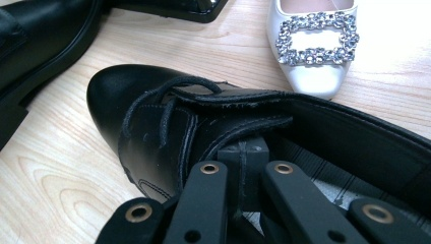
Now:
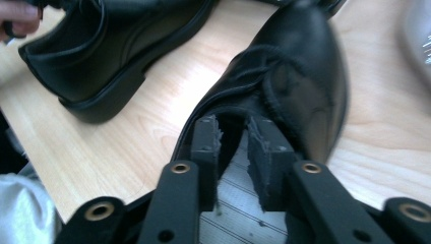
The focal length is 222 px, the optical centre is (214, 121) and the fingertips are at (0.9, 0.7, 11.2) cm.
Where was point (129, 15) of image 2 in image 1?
out of view
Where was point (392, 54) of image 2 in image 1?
[262, 55]
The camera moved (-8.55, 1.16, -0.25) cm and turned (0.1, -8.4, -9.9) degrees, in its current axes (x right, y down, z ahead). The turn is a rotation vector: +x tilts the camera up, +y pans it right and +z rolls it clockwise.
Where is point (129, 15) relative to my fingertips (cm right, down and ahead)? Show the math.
Same point in image 1: out of view, so can't triangulate
Depth ~ 23.5 cm
Right of the camera = (x - centre x) * depth / focal length = (129 - 214) * 23.5 / 222 = -9.0 cm
Down from the camera = (y - centre y) * depth / focal length = (15 - 121) * 23.5 / 222 = -11.2 cm
Offset = (right, down, depth) - fingertips = (-9.0, -11.2, 23.5) - (0.9, 0.7, 11.2) = (-9.9, -11.9, 12.3) cm
Between the fingers? no
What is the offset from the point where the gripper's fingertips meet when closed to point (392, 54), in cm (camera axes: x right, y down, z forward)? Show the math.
Same point in image 1: (262, 55)
Lens distortion: small
Corrected for the turn = (262, 55) rotated by (-0.1, 8.4, 9.9) degrees = (309, 65)
Disparity in x = 309 - 392 = -83 px
Pixels from centre = 309 - 214 = 95 px
Depth = (focal length * move right - pixels from centre * move ahead) / disparity = (222 * (-8.55) - 95 * (-0.25)) / (-83) = (-1898.1 - (-23.75)) / (-83) = -1874.35 / (-83) = 22.6 cm
Right of the camera ~ 18.3 cm
Down from the camera ~ -7.0 cm
Offset = (right, down, depth) - fingertips = (18.3, -7.0, 22.6) - (0.9, 0.7, 11.2) = (17.4, -7.7, 11.4) cm
Between the fingers? no
